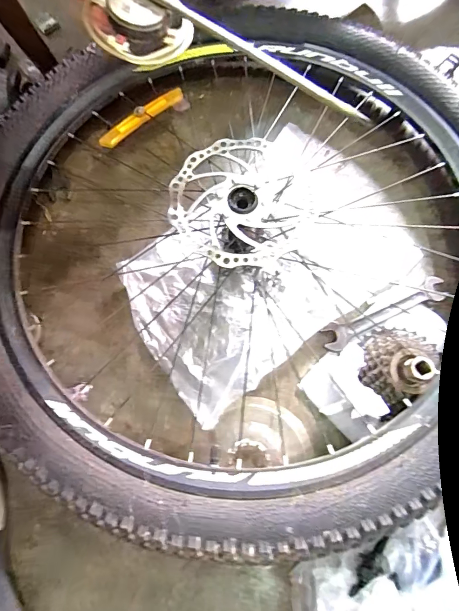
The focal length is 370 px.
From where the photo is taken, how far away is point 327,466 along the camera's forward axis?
1.129ft

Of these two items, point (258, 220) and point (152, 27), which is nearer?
point (152, 27)

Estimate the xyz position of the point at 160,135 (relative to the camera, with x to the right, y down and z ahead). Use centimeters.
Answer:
(-9.6, -23.9, 52.2)

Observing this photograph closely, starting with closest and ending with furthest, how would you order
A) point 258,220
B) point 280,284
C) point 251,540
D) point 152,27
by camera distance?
1. point 152,27
2. point 251,540
3. point 258,220
4. point 280,284

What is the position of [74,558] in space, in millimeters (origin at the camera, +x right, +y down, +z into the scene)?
(-157, 255, 375)

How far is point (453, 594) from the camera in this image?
0.33 m

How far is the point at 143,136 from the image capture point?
1.710 feet

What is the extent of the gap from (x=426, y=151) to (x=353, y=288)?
243mm

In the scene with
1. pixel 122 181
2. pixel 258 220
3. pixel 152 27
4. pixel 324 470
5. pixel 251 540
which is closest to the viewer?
pixel 152 27

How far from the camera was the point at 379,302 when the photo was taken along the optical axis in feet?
1.46

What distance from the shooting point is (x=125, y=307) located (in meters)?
0.45

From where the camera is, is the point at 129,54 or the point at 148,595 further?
the point at 148,595

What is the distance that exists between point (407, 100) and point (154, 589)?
0.63 metres

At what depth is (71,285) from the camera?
1.514 ft

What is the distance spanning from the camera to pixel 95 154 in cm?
51.9

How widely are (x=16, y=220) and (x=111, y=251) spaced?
4.37 inches

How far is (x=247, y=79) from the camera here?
0.56m

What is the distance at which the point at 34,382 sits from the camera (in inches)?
14.60

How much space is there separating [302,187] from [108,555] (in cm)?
44.2

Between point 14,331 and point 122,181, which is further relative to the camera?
point 122,181

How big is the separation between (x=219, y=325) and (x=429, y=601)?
0.32 m

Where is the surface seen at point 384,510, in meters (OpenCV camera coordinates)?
(0.130, 0.173, 0.312)

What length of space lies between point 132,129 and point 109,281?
19.9cm
